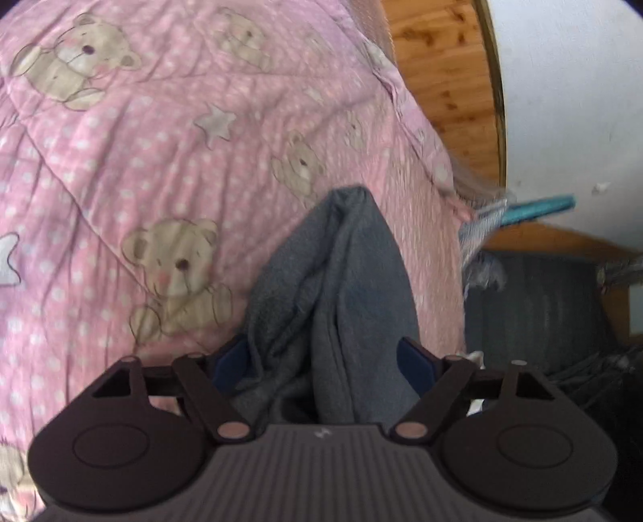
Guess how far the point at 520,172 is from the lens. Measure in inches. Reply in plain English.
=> The point at 520,172 appears at a camera distance of 31.1 inches.
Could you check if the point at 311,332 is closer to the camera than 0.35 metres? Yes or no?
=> yes
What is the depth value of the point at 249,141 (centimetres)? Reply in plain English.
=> From where the picture was taken, the point at 249,141 is about 17.0 centimetres away.
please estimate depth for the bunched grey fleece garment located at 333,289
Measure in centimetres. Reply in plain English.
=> The estimated depth of the bunched grey fleece garment located at 333,289 from the camera is 18.3 centimetres.
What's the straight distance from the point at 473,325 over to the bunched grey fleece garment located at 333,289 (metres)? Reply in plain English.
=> From the point at 473,325 to the bunched grey fleece garment located at 333,289 it is 2.130 metres.
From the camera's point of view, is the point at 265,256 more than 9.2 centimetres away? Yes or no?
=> yes
